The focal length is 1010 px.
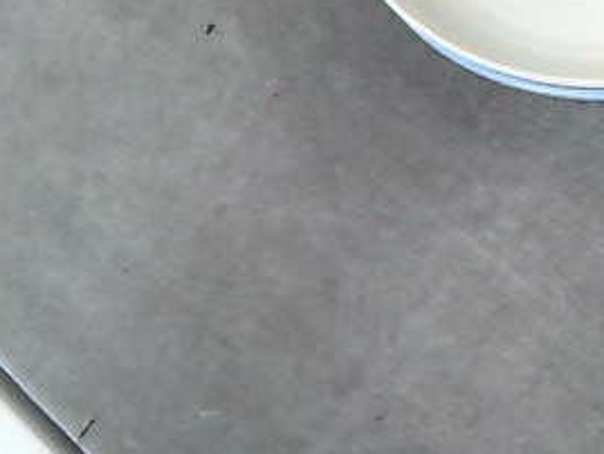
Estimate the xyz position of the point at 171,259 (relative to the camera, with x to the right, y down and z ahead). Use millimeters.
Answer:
(-48, 12, 380)

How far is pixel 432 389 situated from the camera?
1.066 ft

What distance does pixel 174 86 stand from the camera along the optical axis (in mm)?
399

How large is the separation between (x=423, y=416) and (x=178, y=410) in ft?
0.300

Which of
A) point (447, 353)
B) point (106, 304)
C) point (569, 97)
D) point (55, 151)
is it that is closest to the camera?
point (569, 97)

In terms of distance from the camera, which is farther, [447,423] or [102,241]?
[102,241]

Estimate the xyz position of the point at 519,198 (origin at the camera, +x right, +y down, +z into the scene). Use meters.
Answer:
(0.072, -0.009, 0.328)

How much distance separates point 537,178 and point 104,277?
0.551ft

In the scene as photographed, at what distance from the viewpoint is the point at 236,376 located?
1.169ft

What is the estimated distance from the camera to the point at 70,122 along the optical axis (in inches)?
16.39

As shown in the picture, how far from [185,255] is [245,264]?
0.085 ft

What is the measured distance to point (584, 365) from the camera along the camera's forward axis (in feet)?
1.002

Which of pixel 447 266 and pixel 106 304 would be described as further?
pixel 106 304

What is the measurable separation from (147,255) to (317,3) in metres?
0.114

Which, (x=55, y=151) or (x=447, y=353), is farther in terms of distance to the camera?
(x=55, y=151)

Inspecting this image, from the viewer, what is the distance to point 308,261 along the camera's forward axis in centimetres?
35.6

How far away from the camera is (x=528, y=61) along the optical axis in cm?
32.1

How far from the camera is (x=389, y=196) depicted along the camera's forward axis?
13.75 inches

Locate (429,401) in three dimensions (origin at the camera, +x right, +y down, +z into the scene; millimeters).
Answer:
(41, 57, 325)

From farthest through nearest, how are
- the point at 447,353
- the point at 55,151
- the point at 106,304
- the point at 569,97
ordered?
the point at 55,151, the point at 106,304, the point at 447,353, the point at 569,97

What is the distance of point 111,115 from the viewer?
0.409 m

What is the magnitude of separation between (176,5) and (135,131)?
5.3 centimetres

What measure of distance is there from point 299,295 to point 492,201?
75 millimetres
